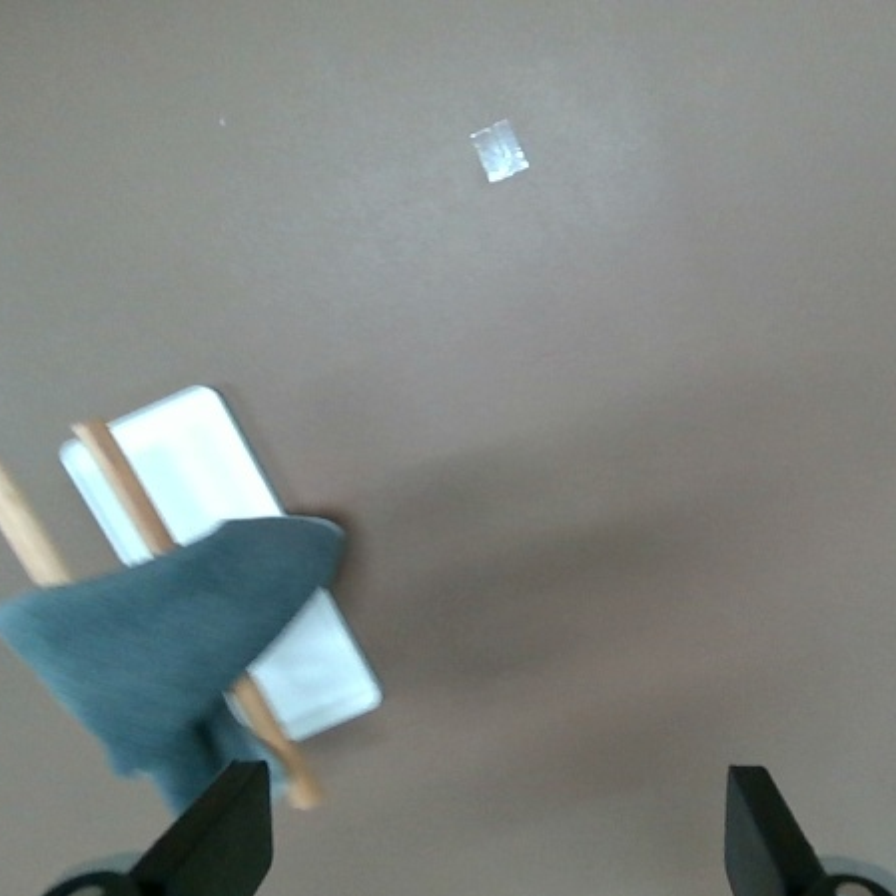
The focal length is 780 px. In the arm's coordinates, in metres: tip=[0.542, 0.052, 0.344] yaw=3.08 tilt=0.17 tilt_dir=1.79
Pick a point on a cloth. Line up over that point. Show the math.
Cloth: at (138, 647)
Where the gripper would land: (509, 450)
Offset right in the image ≈ -0.181 m
Offset up in the image ≈ -0.063 m
Image right, in the arm's axes = (cos(yaw), sin(yaw)) = (cos(3.08), sin(3.08)) = (-0.998, 0.062)
Image up, in the arm's axes = (-sin(yaw), cos(yaw)) = (-0.062, -0.998)
Move = offset right * image right + offset up * image up = -0.181 * (-0.998, 0.062) + (-0.063) * (-0.062, -0.998) = (0.185, 0.052) m
Goal = tip + move = (0.542, 0.052) + (0.185, 0.052) = (0.727, 0.104) m
Distance to move = sqrt(0.185^2 + 0.052^2) = 0.192 m
Lined up to begin with (within 0.02 m)? 0.192 >= 0.02, so no
